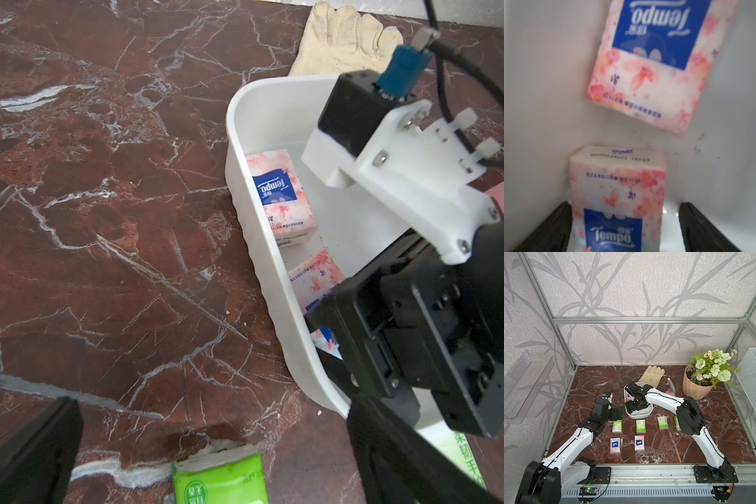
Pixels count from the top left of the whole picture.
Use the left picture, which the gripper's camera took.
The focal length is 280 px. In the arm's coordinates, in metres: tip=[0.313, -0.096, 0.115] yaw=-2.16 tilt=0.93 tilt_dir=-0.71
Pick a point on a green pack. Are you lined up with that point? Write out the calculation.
Green pack: at (218, 480)
Where the gripper would land if lowered straight down: (188, 402)
Gap right in the image ≈ 0.015 m
Gap up in the image ≈ -0.035 m
Image right, in the arm's axes = (cos(yaw), sin(yaw)) = (cos(-2.16), sin(-2.16)) = (-0.556, -0.831)
Image up, in the arm's axes = (-sin(yaw), cos(yaw)) = (0.831, -0.556)
Move = gap right · image right + gap up · image up = 0.015 · (-0.556, -0.831) + (-0.035) · (0.831, -0.556) = (-0.037, 0.007) m
New position = tip + move = (0.313, -0.096) + (-0.037, 0.007) = (0.276, -0.089) m
Distance to move = √((-0.037)² + 0.007²) = 0.038 m
Lined up (within 0.02 m)? 0.038 ≥ 0.02, so no
